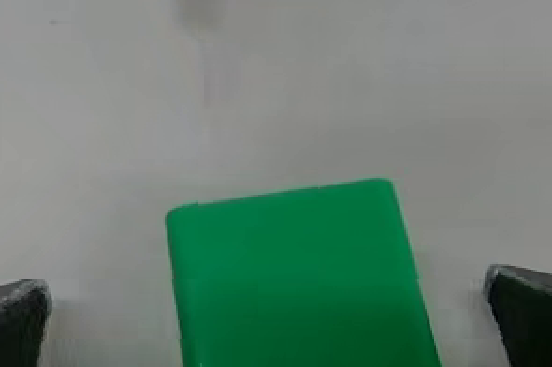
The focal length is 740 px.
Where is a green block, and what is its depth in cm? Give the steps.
Pixel: (307, 343)
Edge pixels: (181, 333), (422, 298)
Size in pixels = √((422 - 181)² + (333 - 298)²) = 244 px
Actual size ≈ 2.9 cm
Distance from the camera = focal length · actual size / size in pixels = 740 · 2.9 / 244 = 8.8 cm
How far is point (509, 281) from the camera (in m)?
0.097
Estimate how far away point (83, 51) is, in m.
0.128
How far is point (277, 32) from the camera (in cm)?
12.8
